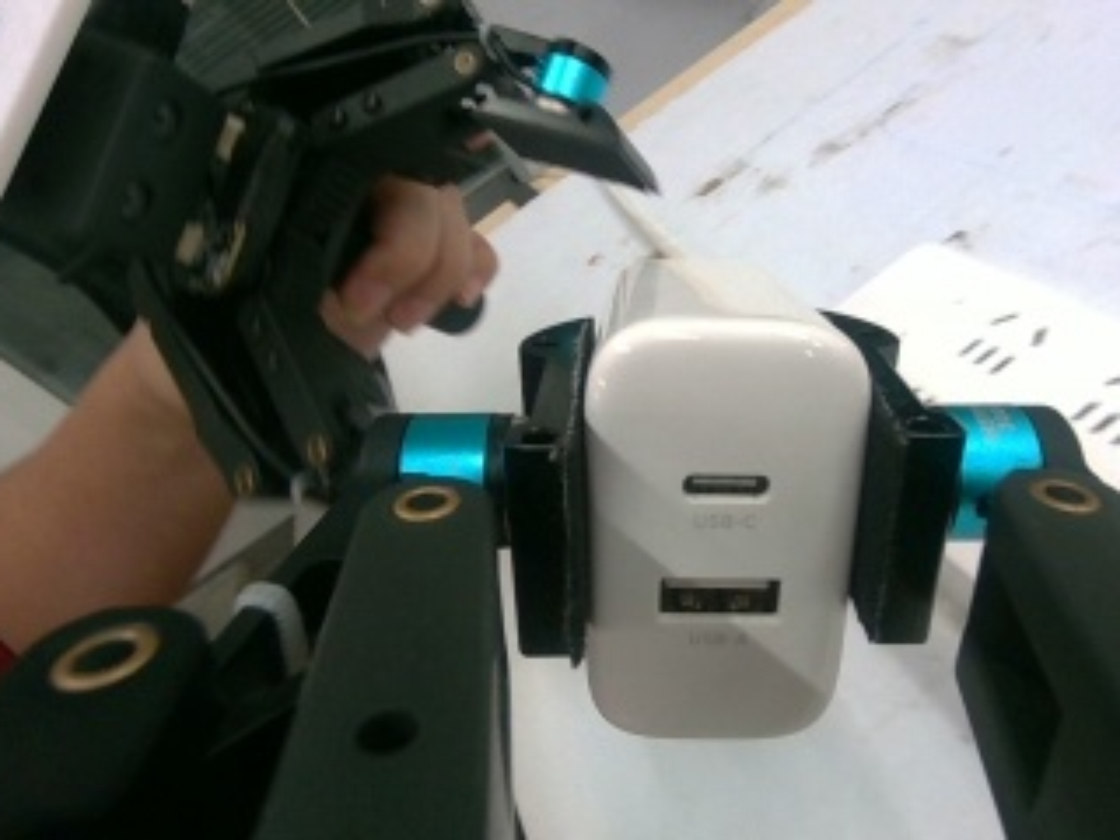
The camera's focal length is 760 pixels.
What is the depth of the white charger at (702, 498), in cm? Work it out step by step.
True size ≈ 3.2 cm
Endpoints: (593, 498), (855, 498)
Size in pixels = 855 − 593 = 262 px
Distance = focal length × true size ÷ size in pixels = 760 × 3.2 ÷ 262 = 9.3 cm
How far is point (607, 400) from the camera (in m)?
0.09
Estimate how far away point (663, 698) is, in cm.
10.2
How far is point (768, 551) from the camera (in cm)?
9.5
